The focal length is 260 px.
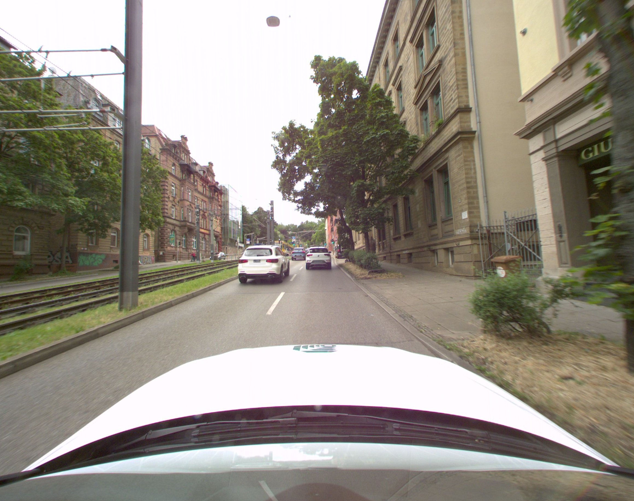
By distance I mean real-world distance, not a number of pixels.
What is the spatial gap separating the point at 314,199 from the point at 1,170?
1719cm

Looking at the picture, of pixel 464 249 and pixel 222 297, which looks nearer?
pixel 222 297

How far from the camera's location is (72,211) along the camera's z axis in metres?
21.7

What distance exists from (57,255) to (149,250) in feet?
38.0

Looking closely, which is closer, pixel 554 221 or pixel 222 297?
pixel 554 221

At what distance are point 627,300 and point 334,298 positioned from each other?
6089 millimetres

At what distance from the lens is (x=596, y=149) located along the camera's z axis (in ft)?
17.9

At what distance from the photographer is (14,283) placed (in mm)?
14943

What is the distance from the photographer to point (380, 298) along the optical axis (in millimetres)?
7518

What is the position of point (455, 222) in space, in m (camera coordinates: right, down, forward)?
(5.33, -1.06, 10.30)

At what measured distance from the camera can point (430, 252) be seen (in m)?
12.7

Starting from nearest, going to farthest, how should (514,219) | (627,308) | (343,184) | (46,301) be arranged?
(627,308) → (514,219) → (46,301) → (343,184)

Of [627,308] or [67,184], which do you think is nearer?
[627,308]

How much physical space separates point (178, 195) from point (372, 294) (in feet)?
151

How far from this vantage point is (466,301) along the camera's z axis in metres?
3.72

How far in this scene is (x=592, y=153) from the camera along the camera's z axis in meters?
5.55

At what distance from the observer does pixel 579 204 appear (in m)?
5.91

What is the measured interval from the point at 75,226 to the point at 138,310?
27442 millimetres

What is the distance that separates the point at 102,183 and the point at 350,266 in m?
23.8

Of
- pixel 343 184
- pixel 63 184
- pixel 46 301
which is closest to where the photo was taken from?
pixel 46 301

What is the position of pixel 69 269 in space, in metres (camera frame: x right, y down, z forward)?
(-19.96, 1.48, 20.89)

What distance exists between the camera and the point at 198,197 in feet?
174

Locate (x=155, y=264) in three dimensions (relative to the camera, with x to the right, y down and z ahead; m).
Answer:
(-20.62, 1.71, 33.24)
